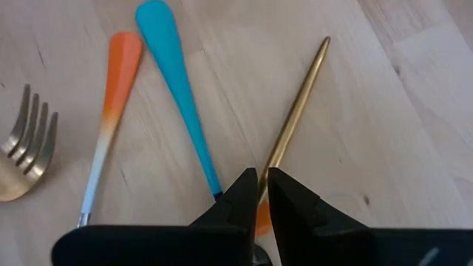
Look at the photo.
Q: how far left or right do the fingers have to go to be in line with the gold fork at (295, 111)
Use centimetres.
A: 2.0 centimeters to the right, more or less.
Q: Estimate the left/right move needed to align the gripper with the orange handle at (262, 220). Use centimetres.
A: Estimate: 0.2 centimeters to the right.
Q: How far in front of the tool tip does the gold fork at (295, 111) sit along the gripper's pointing direction, ignoring sideways offset? Use centimetres.
A: 2.9 centimeters from the fingertips.
